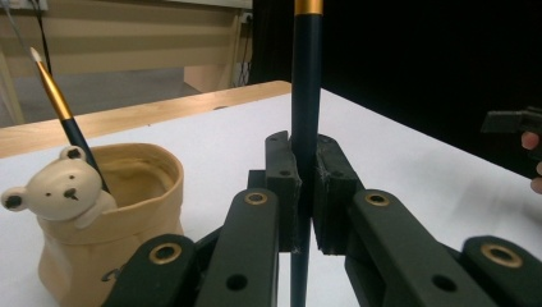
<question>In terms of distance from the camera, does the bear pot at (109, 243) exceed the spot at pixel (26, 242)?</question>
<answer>no</answer>
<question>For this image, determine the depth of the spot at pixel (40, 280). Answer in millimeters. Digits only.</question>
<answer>163</answer>
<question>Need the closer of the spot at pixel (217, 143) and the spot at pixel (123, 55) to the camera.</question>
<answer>spot at pixel (217, 143)</answer>
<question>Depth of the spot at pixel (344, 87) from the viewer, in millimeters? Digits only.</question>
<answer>1263</answer>
